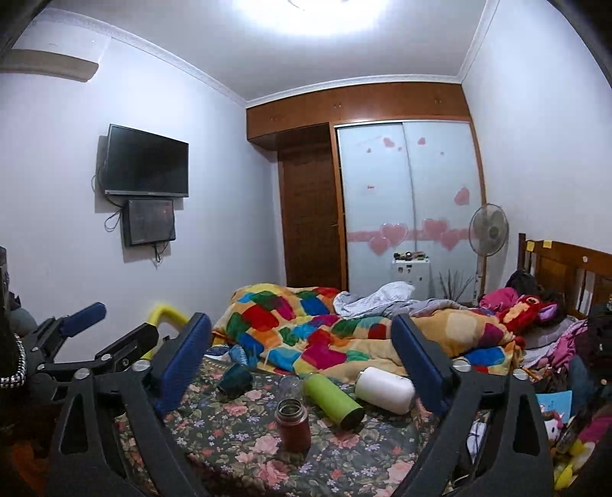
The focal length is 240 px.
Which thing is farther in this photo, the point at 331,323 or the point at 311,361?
the point at 331,323

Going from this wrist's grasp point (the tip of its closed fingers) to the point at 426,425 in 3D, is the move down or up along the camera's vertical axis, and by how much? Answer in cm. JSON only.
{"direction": "down", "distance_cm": 33.5}

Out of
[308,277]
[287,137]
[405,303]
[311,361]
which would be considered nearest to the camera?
[311,361]

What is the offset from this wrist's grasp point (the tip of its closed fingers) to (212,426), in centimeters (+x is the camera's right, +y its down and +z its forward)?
(-20.3, 36.9, 28.8)

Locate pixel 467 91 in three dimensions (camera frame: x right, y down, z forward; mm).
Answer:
(1760, -1684, 1542)

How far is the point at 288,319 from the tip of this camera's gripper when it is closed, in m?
1.052

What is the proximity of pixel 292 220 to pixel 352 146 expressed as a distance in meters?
1.332

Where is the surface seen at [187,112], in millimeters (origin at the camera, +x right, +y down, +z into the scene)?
(-947, -1203, 1605)

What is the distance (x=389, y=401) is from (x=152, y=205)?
1.577 metres

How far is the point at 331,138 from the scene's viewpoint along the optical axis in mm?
2234

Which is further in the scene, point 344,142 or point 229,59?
point 344,142

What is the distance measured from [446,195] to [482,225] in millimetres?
620

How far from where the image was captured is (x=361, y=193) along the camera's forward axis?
2.264 metres

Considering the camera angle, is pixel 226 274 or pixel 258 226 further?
pixel 258 226

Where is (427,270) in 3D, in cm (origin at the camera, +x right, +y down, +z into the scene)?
(110.0, 14.8, 179.7)

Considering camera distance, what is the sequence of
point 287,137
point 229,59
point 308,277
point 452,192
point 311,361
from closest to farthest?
point 311,361 → point 229,59 → point 452,192 → point 287,137 → point 308,277

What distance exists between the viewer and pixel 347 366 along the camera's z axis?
2.397 feet

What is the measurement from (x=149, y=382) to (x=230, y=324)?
1.073 metres

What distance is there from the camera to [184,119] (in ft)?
5.187

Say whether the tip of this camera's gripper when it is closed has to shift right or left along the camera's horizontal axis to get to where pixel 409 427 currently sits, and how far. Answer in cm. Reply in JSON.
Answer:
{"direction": "right", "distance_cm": 23.1}

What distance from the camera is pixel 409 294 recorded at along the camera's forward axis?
1183 millimetres

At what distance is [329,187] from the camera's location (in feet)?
9.613

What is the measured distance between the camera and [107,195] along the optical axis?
3.234 ft

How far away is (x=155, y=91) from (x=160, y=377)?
1995 millimetres

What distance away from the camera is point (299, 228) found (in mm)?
3157

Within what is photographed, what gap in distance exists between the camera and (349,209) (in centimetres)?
233.3

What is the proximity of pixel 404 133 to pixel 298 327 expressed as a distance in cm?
209.3
